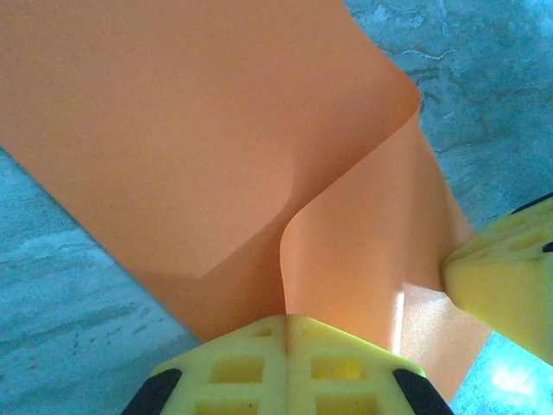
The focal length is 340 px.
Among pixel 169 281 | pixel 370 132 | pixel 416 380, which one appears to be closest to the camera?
pixel 416 380

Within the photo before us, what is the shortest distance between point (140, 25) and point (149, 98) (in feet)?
0.06

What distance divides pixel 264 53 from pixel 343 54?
1.07 inches

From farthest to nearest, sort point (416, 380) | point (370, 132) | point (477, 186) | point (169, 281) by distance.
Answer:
point (477, 186) → point (370, 132) → point (169, 281) → point (416, 380)

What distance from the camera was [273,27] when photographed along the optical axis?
0.10 meters

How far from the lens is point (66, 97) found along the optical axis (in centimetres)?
7.3

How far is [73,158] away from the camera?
0.243 feet

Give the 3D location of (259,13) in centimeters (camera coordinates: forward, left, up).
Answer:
(9.3, 0.6, 5.4)

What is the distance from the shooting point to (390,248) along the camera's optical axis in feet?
0.37

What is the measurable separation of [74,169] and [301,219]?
58mm

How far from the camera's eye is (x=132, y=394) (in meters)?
0.08

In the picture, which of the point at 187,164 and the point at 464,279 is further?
the point at 464,279

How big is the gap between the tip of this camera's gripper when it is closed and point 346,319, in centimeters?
2.2

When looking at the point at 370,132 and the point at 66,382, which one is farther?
the point at 370,132

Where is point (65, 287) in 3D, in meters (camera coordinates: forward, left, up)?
(0.073, 0.047, -0.017)

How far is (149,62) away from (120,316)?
0.06m

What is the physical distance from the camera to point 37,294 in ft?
0.23

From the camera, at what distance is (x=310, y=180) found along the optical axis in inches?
3.93

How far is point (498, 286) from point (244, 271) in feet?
0.26

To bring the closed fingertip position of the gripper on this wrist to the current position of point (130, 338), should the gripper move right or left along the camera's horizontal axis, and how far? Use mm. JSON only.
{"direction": "left", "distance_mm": 37}

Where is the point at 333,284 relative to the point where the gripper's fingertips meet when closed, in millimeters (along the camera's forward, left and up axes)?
(9, -14, 12)

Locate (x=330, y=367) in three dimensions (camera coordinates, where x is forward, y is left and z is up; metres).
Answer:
(0.072, -0.011, -0.034)

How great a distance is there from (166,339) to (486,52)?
0.513 ft

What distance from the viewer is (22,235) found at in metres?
0.07

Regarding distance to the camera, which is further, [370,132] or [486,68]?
[486,68]

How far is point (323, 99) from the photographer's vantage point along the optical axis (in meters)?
0.10

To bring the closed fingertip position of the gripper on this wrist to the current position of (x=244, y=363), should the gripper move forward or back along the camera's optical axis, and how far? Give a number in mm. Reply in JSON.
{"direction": "back", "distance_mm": 21}
